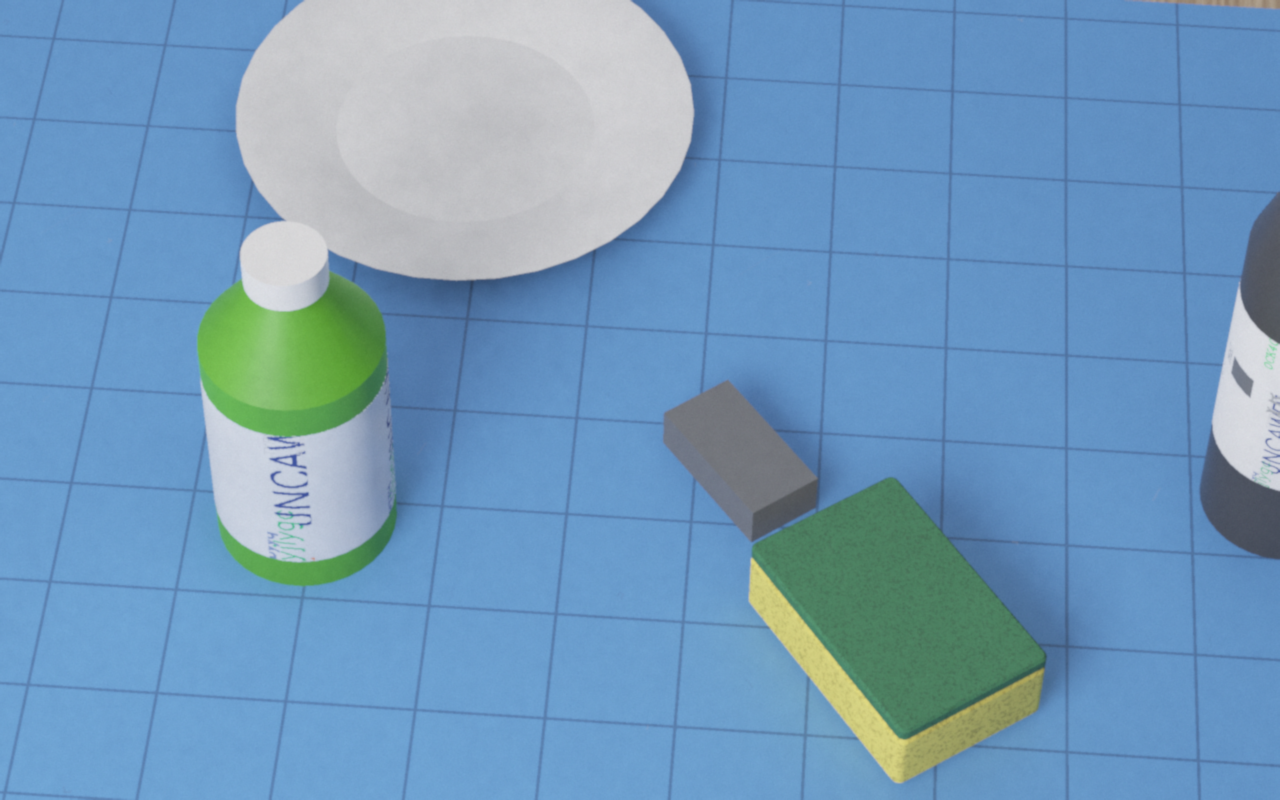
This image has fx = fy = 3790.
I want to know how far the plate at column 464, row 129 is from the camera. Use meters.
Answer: 1.54
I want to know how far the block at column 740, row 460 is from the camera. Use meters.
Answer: 1.41
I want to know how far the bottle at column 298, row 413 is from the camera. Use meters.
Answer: 1.32
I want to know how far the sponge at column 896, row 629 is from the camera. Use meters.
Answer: 1.34
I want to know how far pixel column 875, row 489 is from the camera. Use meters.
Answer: 1.39
